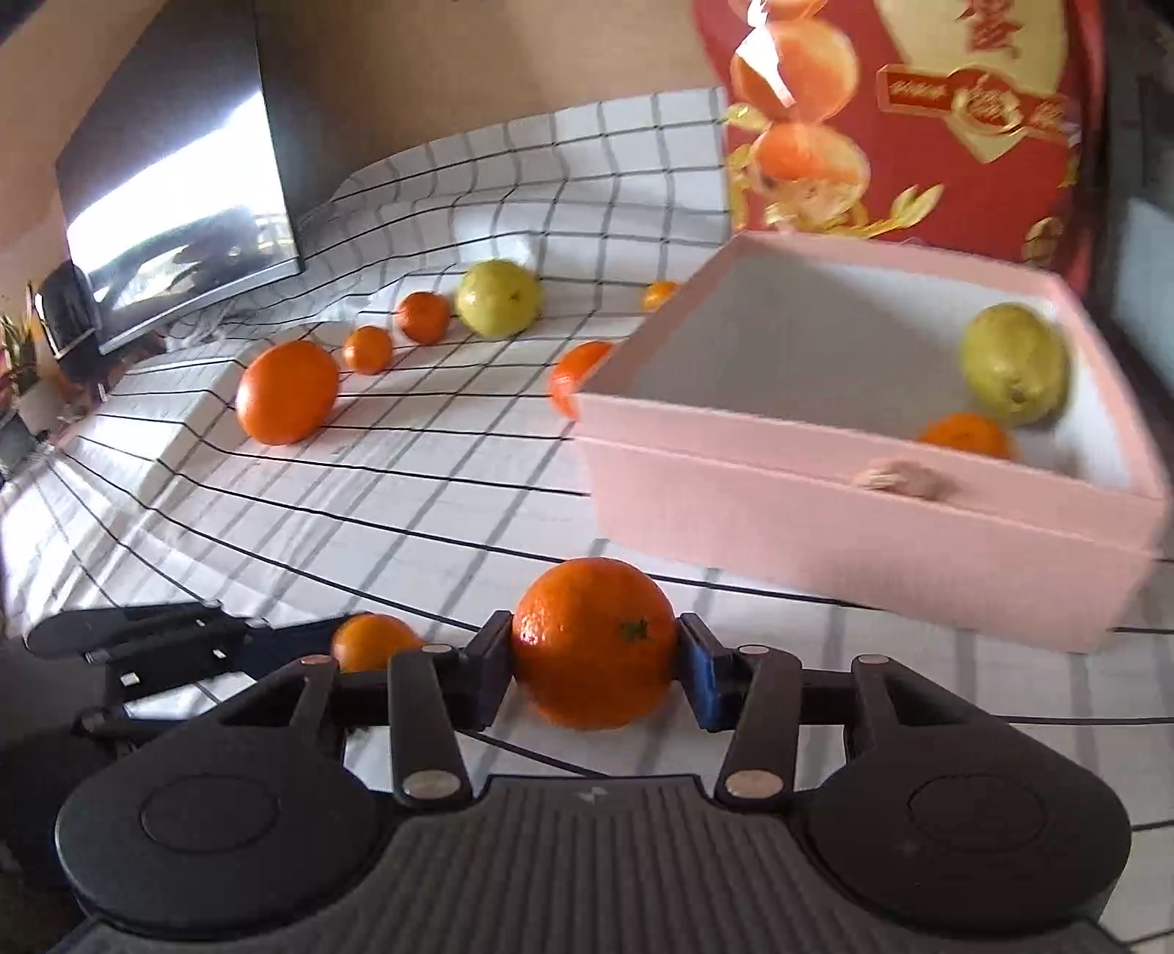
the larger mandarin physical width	3.8 centimetres.
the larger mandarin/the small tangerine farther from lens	The small tangerine.
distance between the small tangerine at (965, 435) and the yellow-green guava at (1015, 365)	7.1 centimetres.
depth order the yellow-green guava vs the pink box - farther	The yellow-green guava.
